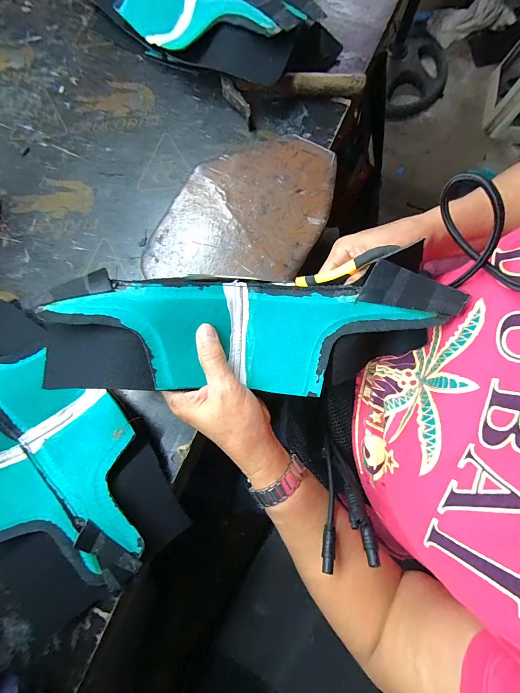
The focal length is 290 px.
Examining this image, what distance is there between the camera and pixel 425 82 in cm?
119.8

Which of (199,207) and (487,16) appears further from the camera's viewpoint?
(487,16)

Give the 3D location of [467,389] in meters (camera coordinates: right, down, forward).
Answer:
(0.131, 0.027, 0.184)

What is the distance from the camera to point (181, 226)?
0.345m

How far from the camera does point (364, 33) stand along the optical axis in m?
0.411

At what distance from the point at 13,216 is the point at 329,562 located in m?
0.521

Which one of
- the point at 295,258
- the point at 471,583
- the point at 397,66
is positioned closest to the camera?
the point at 471,583

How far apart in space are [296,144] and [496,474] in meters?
0.385

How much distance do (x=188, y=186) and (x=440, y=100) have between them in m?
1.456

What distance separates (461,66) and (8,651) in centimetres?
204.0

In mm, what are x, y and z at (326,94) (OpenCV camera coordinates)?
(86, -330, 381)

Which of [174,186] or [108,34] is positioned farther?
[108,34]

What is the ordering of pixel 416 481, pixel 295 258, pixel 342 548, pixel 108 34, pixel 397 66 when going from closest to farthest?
pixel 416 481 → pixel 342 548 → pixel 295 258 → pixel 108 34 → pixel 397 66

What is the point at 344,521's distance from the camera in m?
0.265

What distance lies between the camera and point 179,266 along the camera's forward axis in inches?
13.20

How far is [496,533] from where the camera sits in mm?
152

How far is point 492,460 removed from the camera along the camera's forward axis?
0.160 meters

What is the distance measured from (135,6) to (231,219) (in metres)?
0.328

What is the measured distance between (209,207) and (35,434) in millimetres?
311

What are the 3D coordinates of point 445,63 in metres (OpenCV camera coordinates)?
(0.774, -1.181, 1.215)

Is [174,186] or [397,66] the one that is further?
[397,66]

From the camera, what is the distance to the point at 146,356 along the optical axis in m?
0.228

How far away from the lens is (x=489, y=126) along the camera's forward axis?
1.162m
